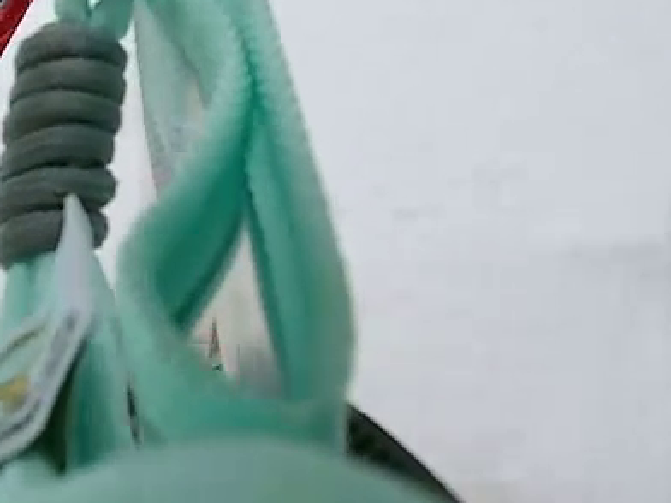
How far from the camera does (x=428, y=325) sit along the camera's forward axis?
267 millimetres

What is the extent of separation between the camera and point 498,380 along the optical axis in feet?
0.805

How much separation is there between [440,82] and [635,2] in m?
0.076

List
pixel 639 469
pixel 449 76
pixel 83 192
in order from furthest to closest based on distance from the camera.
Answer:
pixel 449 76
pixel 639 469
pixel 83 192

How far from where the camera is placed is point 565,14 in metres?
0.311

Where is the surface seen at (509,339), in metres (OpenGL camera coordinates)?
(0.054, -0.027, -0.251)

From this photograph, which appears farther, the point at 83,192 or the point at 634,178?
the point at 634,178

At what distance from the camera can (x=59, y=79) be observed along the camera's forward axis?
0.128m

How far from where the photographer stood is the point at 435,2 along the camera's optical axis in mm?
348

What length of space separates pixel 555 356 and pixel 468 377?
1.06 inches

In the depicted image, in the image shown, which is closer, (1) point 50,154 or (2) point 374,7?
(1) point 50,154

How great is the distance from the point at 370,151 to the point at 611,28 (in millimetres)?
100

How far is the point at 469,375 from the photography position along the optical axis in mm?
251

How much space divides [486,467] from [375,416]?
40 millimetres

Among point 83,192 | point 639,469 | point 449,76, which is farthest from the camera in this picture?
point 449,76

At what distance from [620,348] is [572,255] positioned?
1.42 inches

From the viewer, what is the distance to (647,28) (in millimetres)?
288

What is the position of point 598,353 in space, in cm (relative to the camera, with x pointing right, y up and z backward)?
(7.5, -2.9, -23.4)

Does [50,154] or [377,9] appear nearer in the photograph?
[50,154]

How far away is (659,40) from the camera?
0.929ft

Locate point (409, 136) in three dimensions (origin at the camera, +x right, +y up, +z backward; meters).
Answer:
(0.030, 0.047, -0.315)

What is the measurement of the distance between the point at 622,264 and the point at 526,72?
95 mm

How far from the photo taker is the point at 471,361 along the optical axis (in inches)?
9.97
